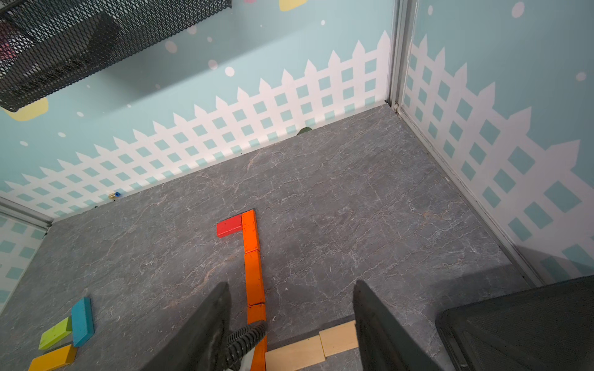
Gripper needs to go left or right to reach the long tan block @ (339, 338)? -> Right
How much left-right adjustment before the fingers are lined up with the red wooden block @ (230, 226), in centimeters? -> 14.5 centimeters left
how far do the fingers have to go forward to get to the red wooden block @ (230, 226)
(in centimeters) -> 31.8 centimeters
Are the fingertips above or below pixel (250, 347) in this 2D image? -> Above
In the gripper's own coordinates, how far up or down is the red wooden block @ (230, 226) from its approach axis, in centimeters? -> 21.3 centimeters down
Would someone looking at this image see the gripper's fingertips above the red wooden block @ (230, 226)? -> No
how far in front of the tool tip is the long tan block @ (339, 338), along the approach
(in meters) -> 0.118 meters
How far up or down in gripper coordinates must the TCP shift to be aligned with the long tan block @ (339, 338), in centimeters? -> 24.9 centimeters down
